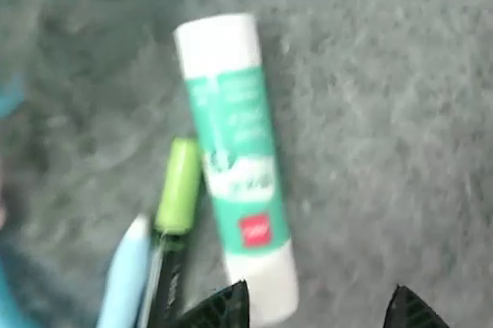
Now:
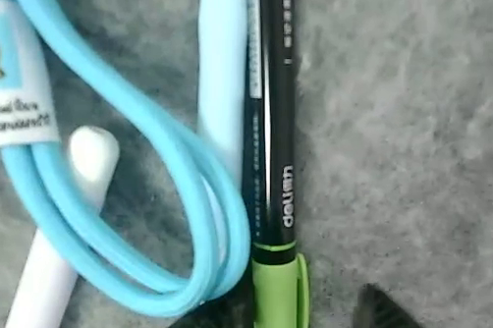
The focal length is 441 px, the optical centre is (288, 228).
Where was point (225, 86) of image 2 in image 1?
[122, 317]
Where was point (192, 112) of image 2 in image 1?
[98, 316]
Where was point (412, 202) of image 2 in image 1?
out of view
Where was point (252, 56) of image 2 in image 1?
[147, 301]
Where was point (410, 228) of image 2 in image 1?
out of view
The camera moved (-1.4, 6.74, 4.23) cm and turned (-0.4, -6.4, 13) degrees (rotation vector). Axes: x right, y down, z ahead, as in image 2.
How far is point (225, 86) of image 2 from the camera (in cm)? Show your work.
Same point in image 1: (122, 317)
Lens distortion: small
Without the rotation = (122, 317) rotated by (0.4, 6.4, -13) degrees = (199, 339)
Disparity in y = 339 - 86 = 253 px
Pixels from centre = 339 - 228 = 111 px
Depth = (focal length * move down - pixels from centre * move ahead) / disparity = (441 * 6.74 - 111 * 4.23) / 253 = (2972.34 - 469.53) / 253 = 2502.81 / 253 = 9.9 cm
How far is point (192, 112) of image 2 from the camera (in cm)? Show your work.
Same point in image 1: (98, 316)
Lens distortion: small
Without the rotation = (98, 316) rotated by (0.4, 6.4, -13) degrees = (177, 343)
Disparity in y = 343 - 112 = 231 px
Pixels from centre = 343 - 228 = 115 px
Depth = (focal length * move down - pixels from centre * move ahead) / disparity = (441 * 6.74 - 115 * 4.23) / 231 = (2972.34 - 486.45) / 231 = 2485.89 / 231 = 10.8 cm
